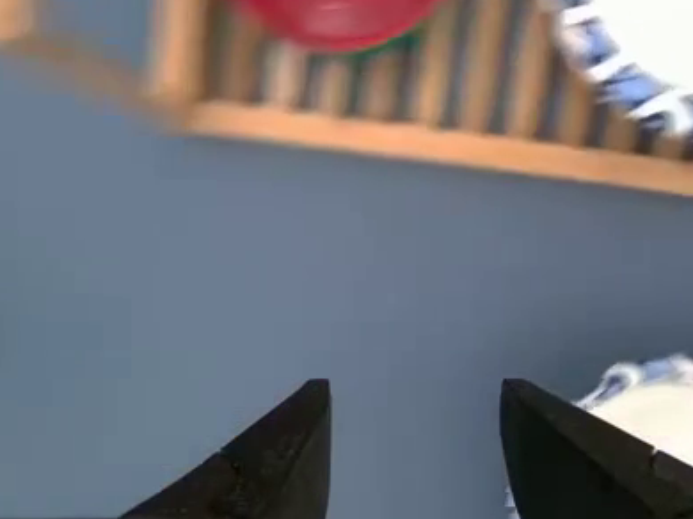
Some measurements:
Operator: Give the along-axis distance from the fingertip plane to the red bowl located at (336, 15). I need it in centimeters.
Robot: ~22.2 centimeters
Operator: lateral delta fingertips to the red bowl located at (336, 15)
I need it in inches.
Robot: left: 1.0 inches
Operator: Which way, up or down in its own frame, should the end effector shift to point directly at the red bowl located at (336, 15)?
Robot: up
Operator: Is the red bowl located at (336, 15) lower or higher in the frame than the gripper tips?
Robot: higher
